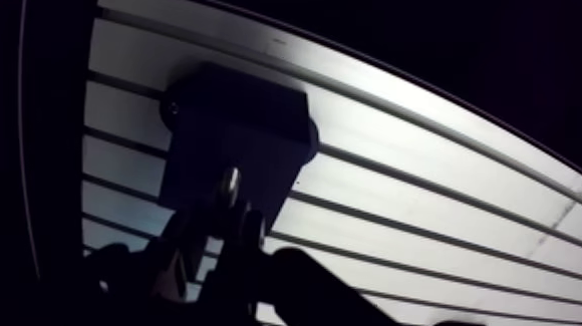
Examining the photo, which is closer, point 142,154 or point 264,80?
point 264,80

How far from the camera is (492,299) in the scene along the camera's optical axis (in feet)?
1.366

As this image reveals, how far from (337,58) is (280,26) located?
4.4 centimetres

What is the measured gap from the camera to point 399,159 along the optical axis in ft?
0.977

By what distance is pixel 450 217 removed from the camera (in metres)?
0.333

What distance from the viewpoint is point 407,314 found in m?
0.427

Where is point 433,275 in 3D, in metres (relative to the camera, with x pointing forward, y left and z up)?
(0.386, -0.156, -0.121)

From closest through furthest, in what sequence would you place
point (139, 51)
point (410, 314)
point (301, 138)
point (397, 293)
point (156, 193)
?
point (301, 138), point (139, 51), point (156, 193), point (397, 293), point (410, 314)

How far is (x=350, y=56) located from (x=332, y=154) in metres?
0.081

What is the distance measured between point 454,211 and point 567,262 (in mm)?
224

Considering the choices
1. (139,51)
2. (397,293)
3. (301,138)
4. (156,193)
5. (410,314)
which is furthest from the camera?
(410,314)

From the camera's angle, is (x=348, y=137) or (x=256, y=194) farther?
(x=348, y=137)

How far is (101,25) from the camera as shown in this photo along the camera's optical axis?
23.3 cm

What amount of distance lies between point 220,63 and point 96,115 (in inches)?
4.31

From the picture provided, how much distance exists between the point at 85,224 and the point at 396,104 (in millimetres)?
309

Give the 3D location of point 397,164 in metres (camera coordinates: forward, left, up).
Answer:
(0.300, -0.085, 0.000)

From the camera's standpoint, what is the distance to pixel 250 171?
0.217m

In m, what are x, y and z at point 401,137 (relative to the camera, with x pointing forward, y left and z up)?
(0.286, -0.085, 0.020)

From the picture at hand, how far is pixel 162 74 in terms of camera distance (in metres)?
0.257

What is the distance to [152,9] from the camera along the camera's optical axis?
0.230 metres

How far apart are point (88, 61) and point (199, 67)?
86mm

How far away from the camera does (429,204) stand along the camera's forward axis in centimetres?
32.4

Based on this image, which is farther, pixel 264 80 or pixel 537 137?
pixel 537 137
